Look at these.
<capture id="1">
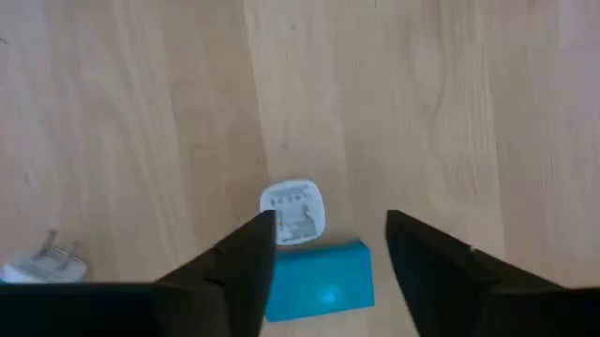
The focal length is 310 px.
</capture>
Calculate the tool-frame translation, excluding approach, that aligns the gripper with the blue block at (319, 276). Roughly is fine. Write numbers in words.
Left zero centimetres, then down five centimetres.
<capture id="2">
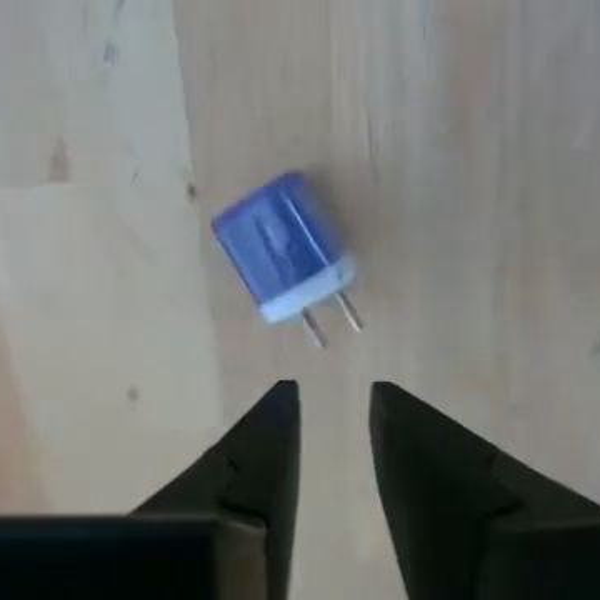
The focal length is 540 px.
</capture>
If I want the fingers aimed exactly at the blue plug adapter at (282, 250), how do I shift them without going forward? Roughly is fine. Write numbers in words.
Left one centimetre, then up two centimetres.
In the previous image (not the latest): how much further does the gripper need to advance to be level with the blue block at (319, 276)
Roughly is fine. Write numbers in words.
Four centimetres.
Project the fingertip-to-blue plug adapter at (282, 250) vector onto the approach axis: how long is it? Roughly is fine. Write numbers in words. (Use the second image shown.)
Five centimetres.
